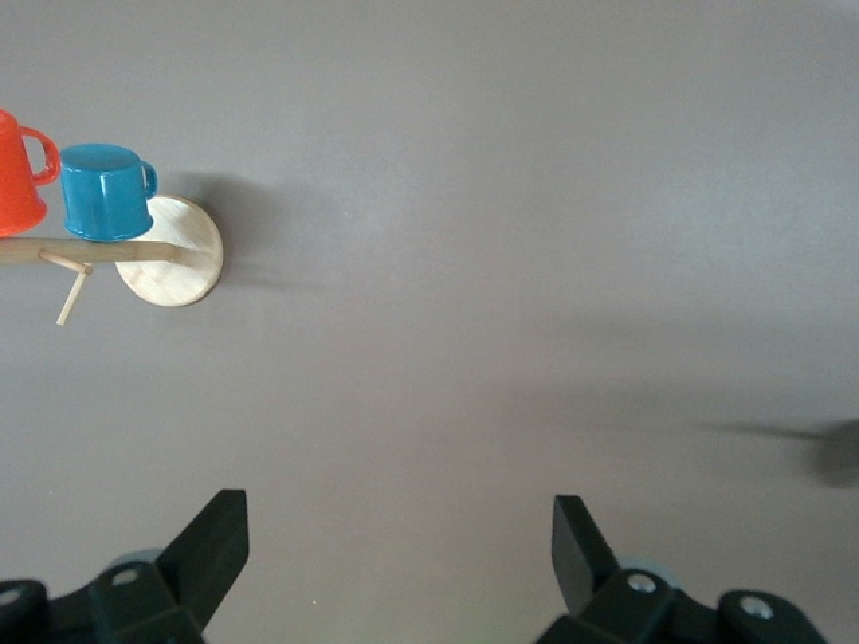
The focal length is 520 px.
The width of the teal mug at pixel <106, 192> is 85 millimetres.
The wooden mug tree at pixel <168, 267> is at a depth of 607 millimetres.
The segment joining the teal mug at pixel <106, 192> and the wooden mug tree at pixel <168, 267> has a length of 159 millimetres.
